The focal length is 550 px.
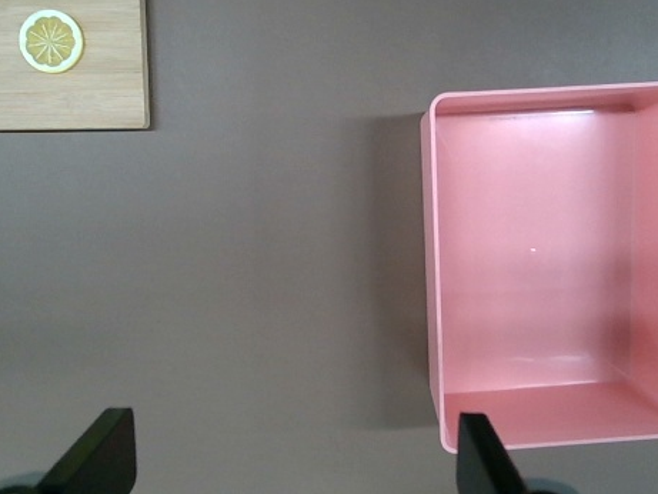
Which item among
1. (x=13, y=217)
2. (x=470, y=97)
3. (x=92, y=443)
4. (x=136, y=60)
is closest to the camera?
(x=92, y=443)

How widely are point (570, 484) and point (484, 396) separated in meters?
0.153

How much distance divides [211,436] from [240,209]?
0.250 m

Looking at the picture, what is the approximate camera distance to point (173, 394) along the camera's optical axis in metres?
0.599

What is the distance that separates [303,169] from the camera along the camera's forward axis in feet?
1.835

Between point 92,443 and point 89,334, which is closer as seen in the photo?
point 92,443

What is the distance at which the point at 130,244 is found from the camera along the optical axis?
0.570 m

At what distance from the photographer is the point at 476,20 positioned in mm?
535

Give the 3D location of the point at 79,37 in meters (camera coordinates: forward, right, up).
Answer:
(0.521, -0.240, 0.201)

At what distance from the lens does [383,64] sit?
54.2 cm

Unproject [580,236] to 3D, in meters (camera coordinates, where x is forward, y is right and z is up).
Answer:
(0.575, 0.264, 0.012)

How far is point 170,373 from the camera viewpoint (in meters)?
0.595

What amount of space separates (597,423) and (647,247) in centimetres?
18.3

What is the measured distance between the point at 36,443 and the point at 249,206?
34.7 centimetres

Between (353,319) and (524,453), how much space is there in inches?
9.72

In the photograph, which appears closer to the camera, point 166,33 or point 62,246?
point 166,33

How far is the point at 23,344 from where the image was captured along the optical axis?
0.587 metres

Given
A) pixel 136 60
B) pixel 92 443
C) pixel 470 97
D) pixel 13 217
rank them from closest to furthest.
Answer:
pixel 92 443, pixel 470 97, pixel 136 60, pixel 13 217

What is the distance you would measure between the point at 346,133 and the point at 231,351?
25.8 cm

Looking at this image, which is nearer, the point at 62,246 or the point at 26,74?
the point at 26,74

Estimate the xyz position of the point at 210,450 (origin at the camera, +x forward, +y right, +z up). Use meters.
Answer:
(0.611, -0.129, -0.221)

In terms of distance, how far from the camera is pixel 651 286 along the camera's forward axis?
1.825 ft

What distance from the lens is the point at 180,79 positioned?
1.777 ft
